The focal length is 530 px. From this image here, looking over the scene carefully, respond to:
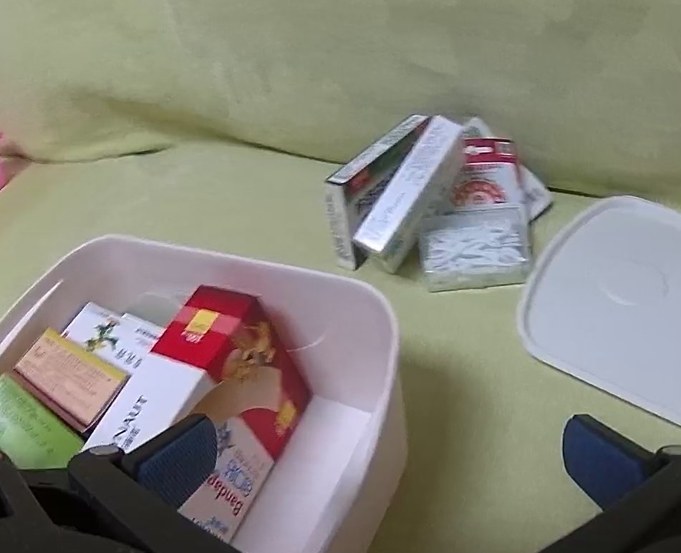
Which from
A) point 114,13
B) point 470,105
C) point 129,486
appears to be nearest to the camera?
point 129,486

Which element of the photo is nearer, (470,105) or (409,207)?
(409,207)

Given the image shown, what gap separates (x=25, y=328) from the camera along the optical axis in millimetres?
340

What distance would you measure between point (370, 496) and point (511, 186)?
0.317m

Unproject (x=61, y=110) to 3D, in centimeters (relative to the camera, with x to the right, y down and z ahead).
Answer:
(-49.5, -29.1, 82.0)

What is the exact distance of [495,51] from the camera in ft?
1.414

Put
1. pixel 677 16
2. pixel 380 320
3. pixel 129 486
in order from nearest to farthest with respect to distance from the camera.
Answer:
pixel 129 486 < pixel 380 320 < pixel 677 16

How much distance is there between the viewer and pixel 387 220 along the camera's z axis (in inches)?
15.46

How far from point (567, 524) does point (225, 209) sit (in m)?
0.489

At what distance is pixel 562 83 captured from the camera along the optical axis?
41.8cm

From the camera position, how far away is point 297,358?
33.8 centimetres

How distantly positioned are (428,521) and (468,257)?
0.209 metres

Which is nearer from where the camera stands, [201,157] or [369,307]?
[369,307]

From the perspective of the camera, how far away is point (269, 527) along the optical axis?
0.976ft

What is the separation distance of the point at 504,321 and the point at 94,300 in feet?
1.030

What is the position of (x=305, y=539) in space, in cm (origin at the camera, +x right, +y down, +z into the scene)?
(-2.3, 15.4, 28.8)

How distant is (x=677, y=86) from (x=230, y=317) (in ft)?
1.295

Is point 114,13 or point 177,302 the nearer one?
point 177,302

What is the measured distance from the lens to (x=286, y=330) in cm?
32.0

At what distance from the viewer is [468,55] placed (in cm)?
44.6

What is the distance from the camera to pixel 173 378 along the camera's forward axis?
0.264 m

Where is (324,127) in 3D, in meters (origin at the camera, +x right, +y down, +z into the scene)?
(-0.020, -0.170, 0.596)

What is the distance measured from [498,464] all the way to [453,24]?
0.366 metres
